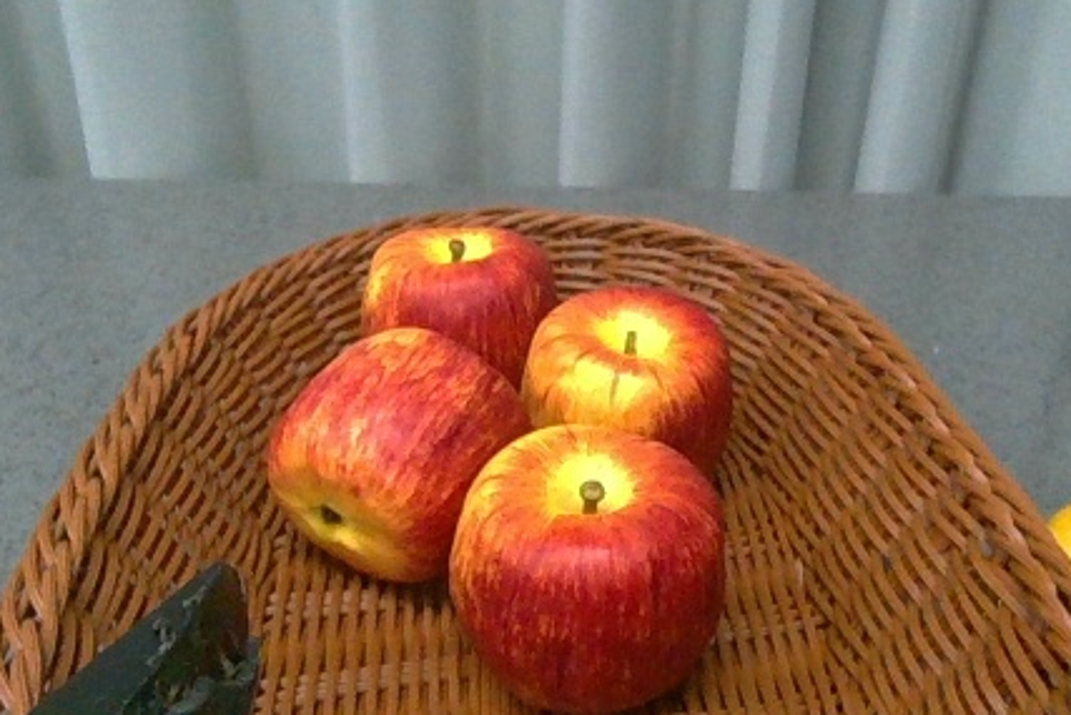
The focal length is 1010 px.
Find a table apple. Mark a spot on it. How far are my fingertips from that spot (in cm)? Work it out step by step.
Where the fingertips would meet: pixel (657, 545), depth ≈ 10.2 cm
Table apple: pixel (588, 555), depth ≈ 22.6 cm
Ahead = object depth - fingertip depth = 22.6 - 10.2 = 12.4 cm
Right of the fingertips ≈ -0.3 cm
Down from the fingertips ≈ 2.5 cm
Straight-line distance = √(ahead² + right² + down²) = √(12.4² + (-0.3)² + 2.5²) = 12.7 cm
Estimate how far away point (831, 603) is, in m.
0.289
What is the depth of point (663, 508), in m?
0.238
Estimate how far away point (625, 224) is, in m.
0.397
